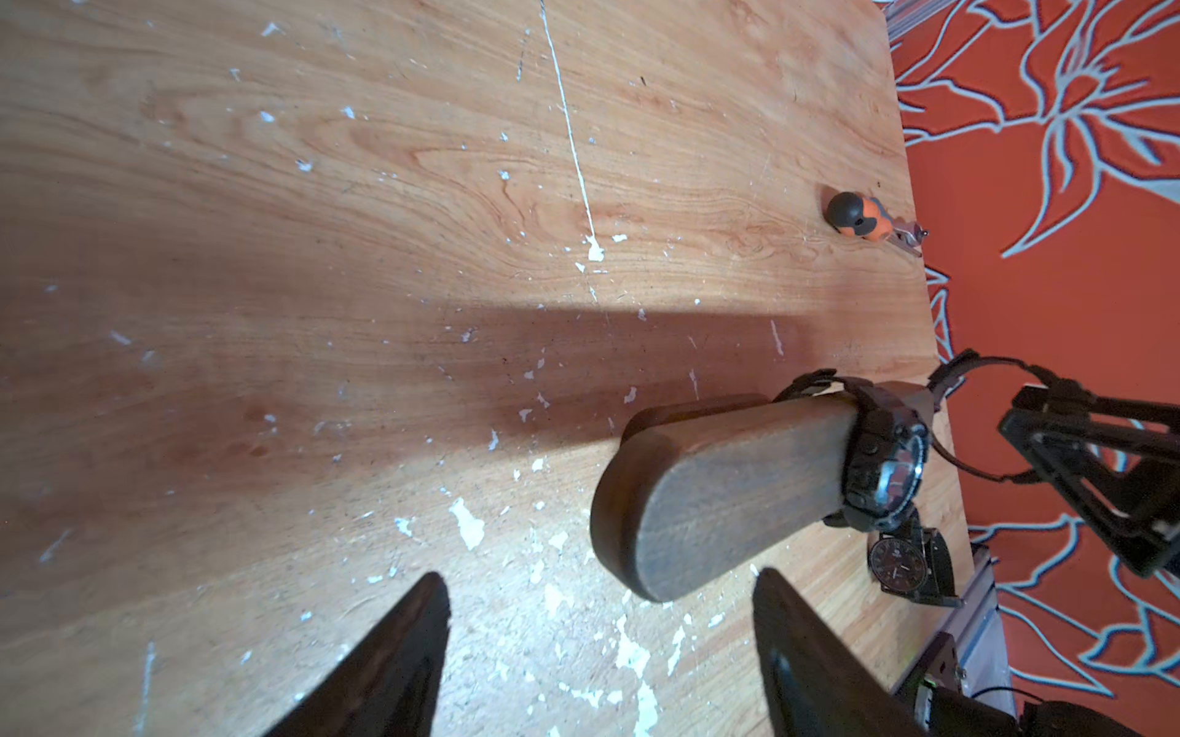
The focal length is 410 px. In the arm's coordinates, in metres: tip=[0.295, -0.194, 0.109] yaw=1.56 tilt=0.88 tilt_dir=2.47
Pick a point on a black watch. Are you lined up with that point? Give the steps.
Black watch: pixel (883, 468)
Going straight down, the gripper lands at: (463, 525)
Offset right in the picture: about 0.152 m
Offset up in the picture: about 0.019 m
Picture right, in the arm's axes = (cos(yaw), sin(yaw)) = (cos(1.56), sin(1.56)) = (0.011, 1.000)
Picture up, in the arm's axes = (-sin(yaw), cos(yaw)) = (-1.000, 0.011)
Move = offset right * picture right + offset up * picture up = 0.152 * (0.011, 1.000) + 0.019 * (-1.000, 0.011) = (-0.017, 0.152) m
Target = tip + move = (0.295, -0.194) + (-0.017, 0.152) = (0.278, -0.042) m
Distance to move = sqrt((-0.017)^2 + 0.152^2) = 0.153 m
Lined up (within 0.02 m)? 0.153 >= 0.02, so no
